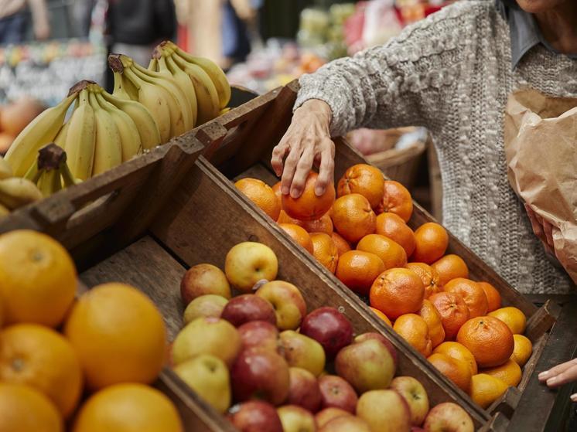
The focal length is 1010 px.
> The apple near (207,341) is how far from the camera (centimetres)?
Its depth is about 107.3cm.
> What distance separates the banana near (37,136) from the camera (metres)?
1.322m.
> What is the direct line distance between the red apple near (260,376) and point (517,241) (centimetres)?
Estimated: 89.8cm.
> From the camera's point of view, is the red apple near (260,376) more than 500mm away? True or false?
true
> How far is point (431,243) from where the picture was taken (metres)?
Maybe 1.626m.
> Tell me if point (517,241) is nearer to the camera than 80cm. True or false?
false
